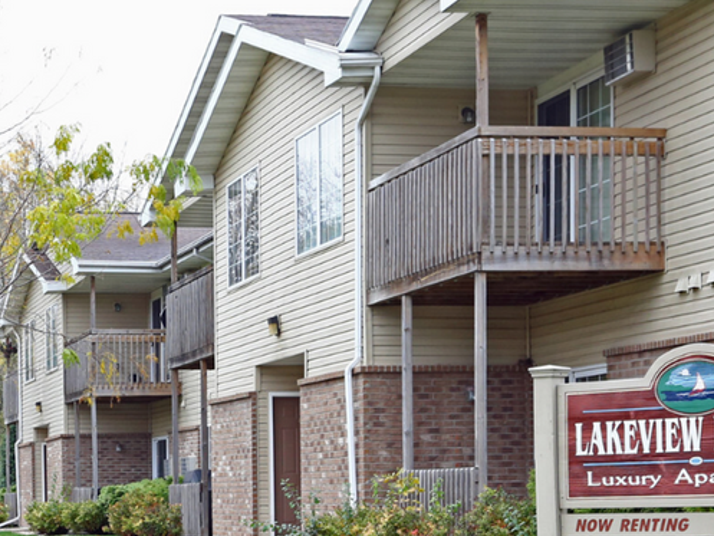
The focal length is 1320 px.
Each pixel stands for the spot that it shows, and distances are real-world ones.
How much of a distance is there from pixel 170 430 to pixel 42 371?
287 inches

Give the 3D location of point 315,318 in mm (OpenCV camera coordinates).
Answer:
(-577, 696, 18261)

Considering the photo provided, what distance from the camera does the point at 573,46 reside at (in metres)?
15.1

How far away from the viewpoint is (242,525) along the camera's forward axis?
20.7 meters

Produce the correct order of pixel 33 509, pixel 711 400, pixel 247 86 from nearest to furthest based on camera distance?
1. pixel 711 400
2. pixel 247 86
3. pixel 33 509

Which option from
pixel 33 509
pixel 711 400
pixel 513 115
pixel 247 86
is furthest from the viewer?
pixel 33 509

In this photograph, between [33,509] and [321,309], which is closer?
[321,309]

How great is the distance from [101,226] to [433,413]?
473 centimetres

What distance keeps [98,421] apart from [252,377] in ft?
42.1

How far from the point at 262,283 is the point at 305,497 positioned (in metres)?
3.89

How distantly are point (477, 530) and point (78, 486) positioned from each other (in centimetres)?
1968

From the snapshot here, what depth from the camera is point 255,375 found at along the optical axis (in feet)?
67.8

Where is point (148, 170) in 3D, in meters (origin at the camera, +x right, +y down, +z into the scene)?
(-2.23, -1.04, 14.09)

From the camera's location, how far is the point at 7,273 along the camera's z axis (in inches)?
637

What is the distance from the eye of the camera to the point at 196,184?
43.5 ft

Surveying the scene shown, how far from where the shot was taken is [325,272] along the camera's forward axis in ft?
59.0

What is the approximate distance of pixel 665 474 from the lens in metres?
8.16

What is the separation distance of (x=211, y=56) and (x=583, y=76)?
733 centimetres

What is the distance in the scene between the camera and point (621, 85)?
1494 centimetres

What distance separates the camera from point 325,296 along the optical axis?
17.9 m

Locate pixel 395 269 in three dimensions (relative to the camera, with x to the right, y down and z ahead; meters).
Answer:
(0.46, 0.02, 15.63)

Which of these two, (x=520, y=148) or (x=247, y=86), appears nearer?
(x=520, y=148)

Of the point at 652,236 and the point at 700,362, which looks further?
the point at 652,236
